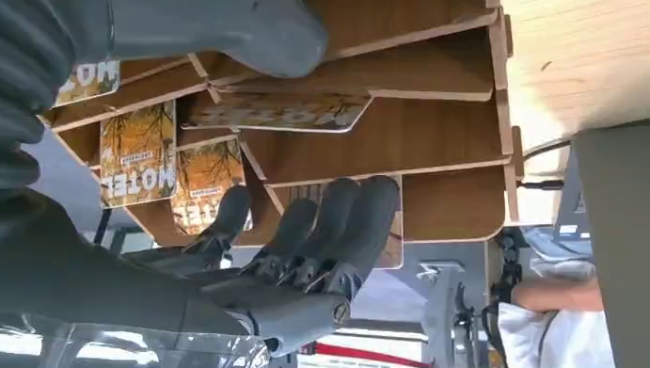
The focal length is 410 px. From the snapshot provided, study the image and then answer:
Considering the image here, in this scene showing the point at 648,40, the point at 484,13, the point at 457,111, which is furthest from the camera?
the point at 648,40

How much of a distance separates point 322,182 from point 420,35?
0.071m

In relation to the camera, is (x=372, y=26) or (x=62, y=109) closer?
(x=372, y=26)

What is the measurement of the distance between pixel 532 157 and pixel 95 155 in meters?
0.347

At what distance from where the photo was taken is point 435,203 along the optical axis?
0.179 meters

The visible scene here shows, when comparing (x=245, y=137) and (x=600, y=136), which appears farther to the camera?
(x=600, y=136)

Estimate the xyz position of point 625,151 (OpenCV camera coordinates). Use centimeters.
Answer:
(21.9, -2.4, 30.1)

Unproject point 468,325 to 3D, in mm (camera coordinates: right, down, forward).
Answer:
(727, 715, 2037)

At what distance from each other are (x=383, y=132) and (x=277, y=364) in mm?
1296

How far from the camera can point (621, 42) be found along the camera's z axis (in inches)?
9.54

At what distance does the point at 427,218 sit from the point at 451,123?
4.4cm

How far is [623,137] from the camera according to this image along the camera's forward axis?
12.20 inches

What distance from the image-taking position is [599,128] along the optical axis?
0.326 metres

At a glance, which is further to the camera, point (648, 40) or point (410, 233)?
point (648, 40)

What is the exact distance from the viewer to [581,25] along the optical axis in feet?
0.758

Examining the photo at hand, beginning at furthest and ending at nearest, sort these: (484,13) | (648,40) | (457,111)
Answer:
(648,40)
(457,111)
(484,13)

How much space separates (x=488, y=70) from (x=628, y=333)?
17.9 cm

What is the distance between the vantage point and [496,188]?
171 millimetres

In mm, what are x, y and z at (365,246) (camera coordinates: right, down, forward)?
(13, 21, 134)

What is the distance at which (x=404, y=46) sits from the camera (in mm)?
138

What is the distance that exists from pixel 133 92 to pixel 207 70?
0.139ft

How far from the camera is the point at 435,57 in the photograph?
0.444 ft

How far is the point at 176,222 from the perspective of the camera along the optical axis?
0.224 meters
